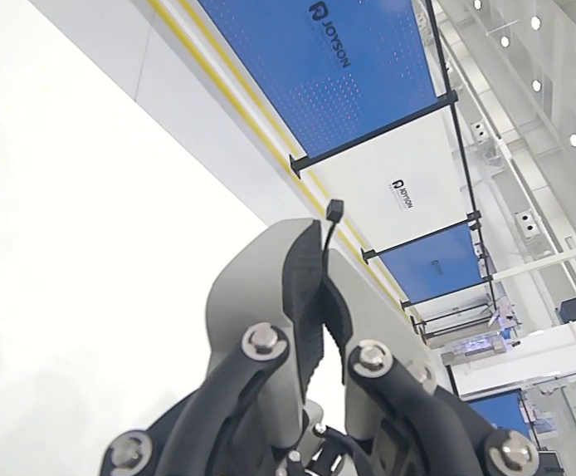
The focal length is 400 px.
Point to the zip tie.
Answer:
(335, 209)

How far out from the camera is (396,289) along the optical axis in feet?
13.924

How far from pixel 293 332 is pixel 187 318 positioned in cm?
26.5

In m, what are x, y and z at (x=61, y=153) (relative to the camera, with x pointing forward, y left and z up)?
(0.284, 0.156, 0.059)

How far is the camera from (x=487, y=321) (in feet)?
14.611

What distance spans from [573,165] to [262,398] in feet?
21.859

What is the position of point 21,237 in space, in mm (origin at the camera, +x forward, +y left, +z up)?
(238, 155, 0)

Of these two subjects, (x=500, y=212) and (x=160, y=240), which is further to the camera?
(x=500, y=212)

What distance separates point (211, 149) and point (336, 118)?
91.6cm

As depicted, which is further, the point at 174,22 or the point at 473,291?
the point at 473,291

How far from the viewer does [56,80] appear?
0.987 ft

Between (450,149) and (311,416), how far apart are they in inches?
106.20

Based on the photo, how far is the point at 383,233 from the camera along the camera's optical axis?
3.416 meters

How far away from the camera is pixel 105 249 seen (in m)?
0.292

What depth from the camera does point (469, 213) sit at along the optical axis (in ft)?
10.519

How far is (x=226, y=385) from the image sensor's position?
81 millimetres

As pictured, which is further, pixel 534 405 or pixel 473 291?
pixel 534 405

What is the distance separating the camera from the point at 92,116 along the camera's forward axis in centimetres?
32.2
